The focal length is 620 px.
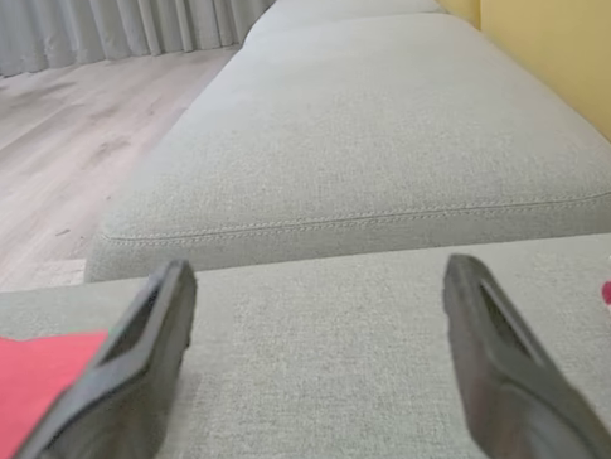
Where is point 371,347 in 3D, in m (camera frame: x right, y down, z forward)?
(0.032, 0.058, 0.306)

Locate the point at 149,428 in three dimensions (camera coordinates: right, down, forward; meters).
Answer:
(-0.022, 0.028, 0.087)

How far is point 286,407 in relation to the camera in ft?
0.888

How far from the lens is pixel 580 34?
784mm

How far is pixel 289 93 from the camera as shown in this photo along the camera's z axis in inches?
32.96

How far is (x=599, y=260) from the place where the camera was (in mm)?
375

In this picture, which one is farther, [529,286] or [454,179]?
[454,179]

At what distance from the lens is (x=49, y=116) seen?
101.55 inches

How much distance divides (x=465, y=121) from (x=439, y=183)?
138 millimetres

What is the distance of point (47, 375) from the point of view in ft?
0.858

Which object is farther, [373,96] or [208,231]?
[373,96]

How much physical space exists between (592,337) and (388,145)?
36.6cm

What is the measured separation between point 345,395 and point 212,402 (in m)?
0.060

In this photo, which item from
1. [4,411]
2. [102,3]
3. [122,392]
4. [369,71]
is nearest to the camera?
[122,392]

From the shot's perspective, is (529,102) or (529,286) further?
(529,102)

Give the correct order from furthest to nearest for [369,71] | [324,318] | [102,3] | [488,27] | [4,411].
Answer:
[102,3] > [488,27] > [369,71] > [324,318] > [4,411]

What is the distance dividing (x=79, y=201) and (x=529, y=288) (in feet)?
4.849

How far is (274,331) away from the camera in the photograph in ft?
1.083

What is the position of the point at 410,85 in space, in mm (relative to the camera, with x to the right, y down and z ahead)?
(139, -192, 822)

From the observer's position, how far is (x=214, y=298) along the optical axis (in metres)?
0.381

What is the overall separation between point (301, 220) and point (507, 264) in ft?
0.733

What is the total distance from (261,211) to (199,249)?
66 millimetres

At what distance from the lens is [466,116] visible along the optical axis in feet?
2.248
